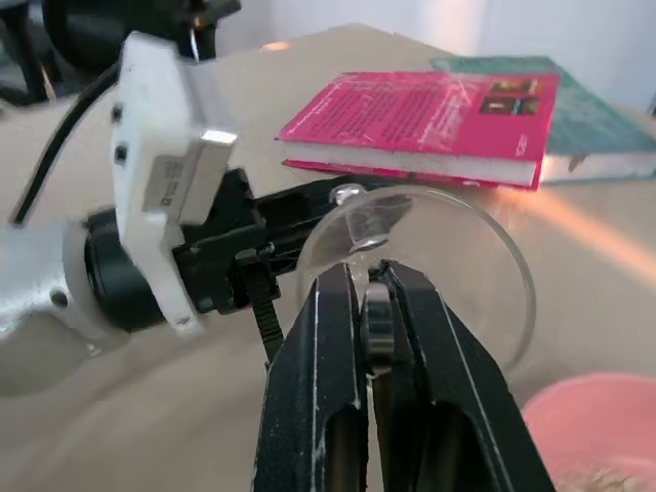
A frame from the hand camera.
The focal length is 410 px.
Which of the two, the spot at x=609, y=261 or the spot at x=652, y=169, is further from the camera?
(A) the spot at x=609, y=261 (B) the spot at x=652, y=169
B
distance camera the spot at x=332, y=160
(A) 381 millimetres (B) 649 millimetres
A
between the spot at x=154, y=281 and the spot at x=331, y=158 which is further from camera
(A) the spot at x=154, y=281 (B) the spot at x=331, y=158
B
